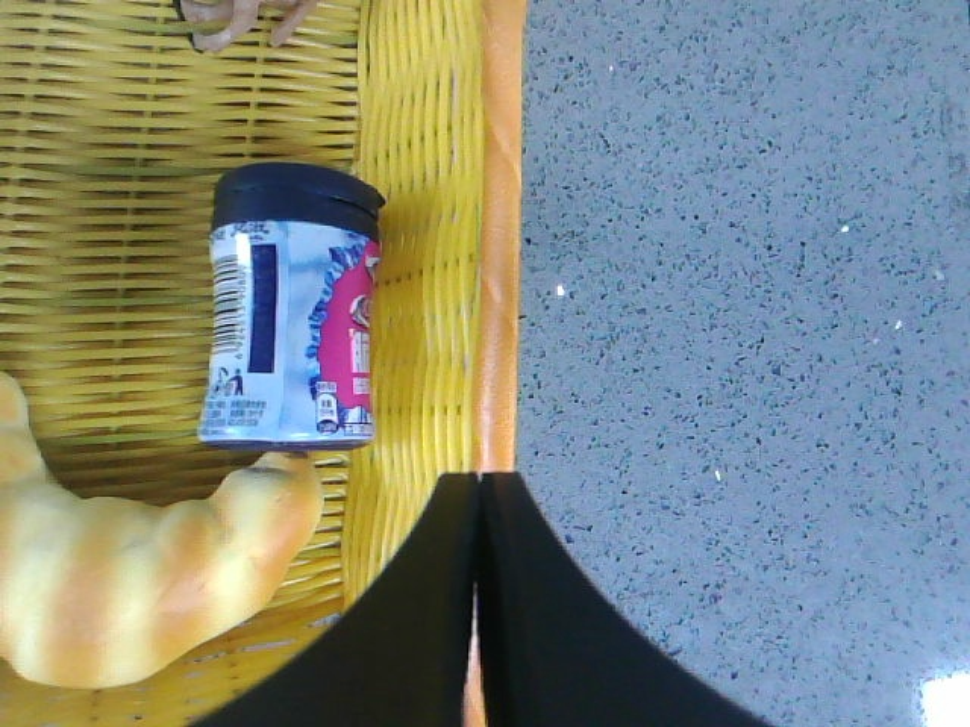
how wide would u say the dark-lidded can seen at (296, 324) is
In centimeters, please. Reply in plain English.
The dark-lidded can seen at (296, 324) is approximately 4.3 centimeters in width.
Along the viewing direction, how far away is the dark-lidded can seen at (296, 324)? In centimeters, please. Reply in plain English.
The camera sees the dark-lidded can seen at (296, 324) at a depth of 20.4 centimeters.
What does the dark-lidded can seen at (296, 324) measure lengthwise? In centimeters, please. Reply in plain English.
The real-world length of the dark-lidded can seen at (296, 324) comes to approximately 7.9 centimeters.
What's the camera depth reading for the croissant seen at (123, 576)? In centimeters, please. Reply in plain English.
The croissant seen at (123, 576) is at a depth of 19.4 centimeters.
